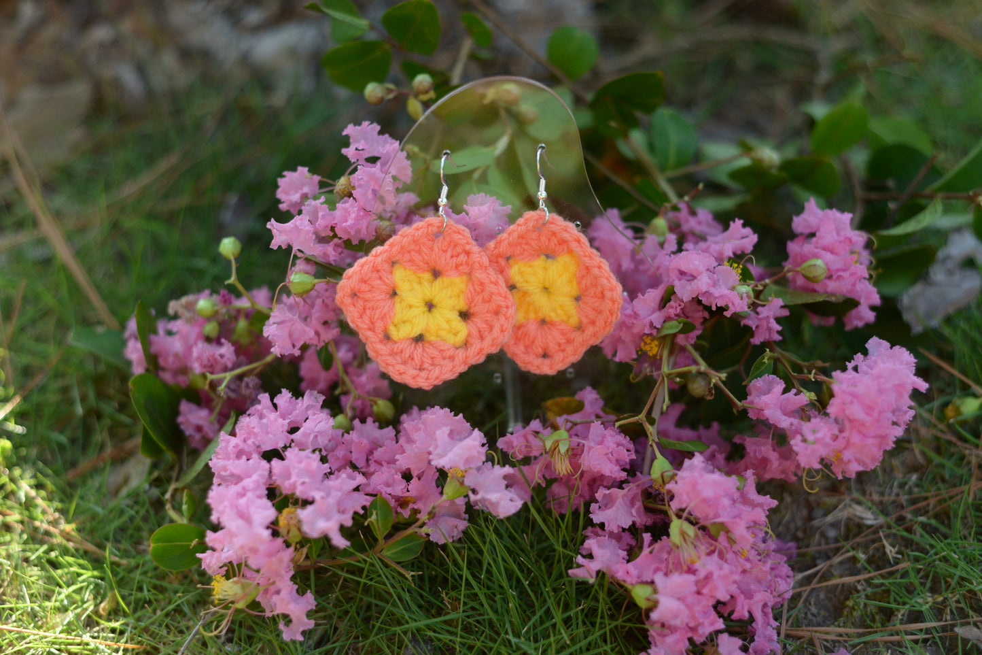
Question: Can the hand, opened 2.3 centimetres, get around the crochet earring at (x=427, y=302)?
A: No
B: Yes
Answer: A: No

Question: Can the hand, opened 10 centimetres, get around the pink flower cluster at (x=336, y=488)?
A: Yes
B: No
Answer: A: Yes

Question: Can the hand, opened 4 centimetres, get around the yellow crochet flower center at (x=429, y=307)?
A: No
B: Yes
Answer: B: Yes

Question: Tell me how long the earring hook loop at (x=444, y=188) is, end to end.
A: 2.1 centimetres
B: 1.0 centimetres
Answer: A: 2.1 centimetres

Question: Estimate the real-world distance between the crochet earring at (x=427, y=302) and the green leaf at (x=813, y=300).
A: 10.5 centimetres
B: 2.1 centimetres
C: 3.6 centimetres
D: 6.2 centimetres
Answer: A: 10.5 centimetres

Question: Please tell me how long the silver ear wire hook at (x=541, y=180) is. (Unit: centimetres)
Answer: 2.1 centimetres

